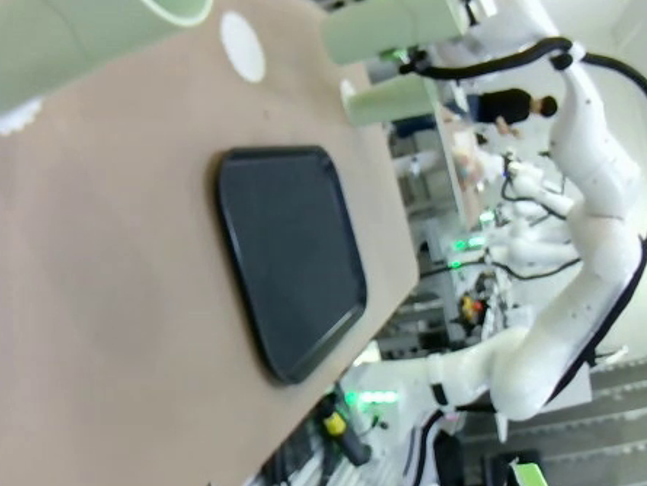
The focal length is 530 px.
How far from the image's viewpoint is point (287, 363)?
0.570 metres

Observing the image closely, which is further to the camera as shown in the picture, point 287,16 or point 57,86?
point 287,16

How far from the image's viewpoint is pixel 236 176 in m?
0.558

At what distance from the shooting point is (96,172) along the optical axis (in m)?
0.375

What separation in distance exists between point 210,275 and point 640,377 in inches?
195.24

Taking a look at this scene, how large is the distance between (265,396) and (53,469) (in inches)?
10.43

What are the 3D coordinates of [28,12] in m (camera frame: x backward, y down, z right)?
(-0.225, -0.121, -0.150)

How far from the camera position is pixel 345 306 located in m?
0.751

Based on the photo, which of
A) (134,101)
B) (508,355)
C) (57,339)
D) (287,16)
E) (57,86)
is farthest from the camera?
(508,355)

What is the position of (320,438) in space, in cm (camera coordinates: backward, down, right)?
(-90.0, 34.7, -0.5)

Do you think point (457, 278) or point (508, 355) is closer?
point (508, 355)

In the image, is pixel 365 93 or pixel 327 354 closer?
pixel 327 354

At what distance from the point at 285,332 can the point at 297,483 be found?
1.197 ft

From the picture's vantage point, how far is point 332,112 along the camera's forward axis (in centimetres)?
89.1

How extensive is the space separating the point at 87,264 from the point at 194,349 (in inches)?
5.04

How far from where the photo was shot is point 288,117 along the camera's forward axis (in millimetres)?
722

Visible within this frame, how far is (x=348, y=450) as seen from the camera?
0.914 meters

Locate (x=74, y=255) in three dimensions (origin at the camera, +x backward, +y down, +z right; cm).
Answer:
(-34.0, 0.6, -17.2)

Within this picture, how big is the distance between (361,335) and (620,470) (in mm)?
3964

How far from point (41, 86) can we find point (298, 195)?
439mm

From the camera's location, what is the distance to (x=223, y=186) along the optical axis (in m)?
0.513

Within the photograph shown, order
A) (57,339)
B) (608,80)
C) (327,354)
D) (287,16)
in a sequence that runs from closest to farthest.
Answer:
(57,339) → (327,354) → (287,16) → (608,80)

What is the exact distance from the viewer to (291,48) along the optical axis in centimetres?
79.1
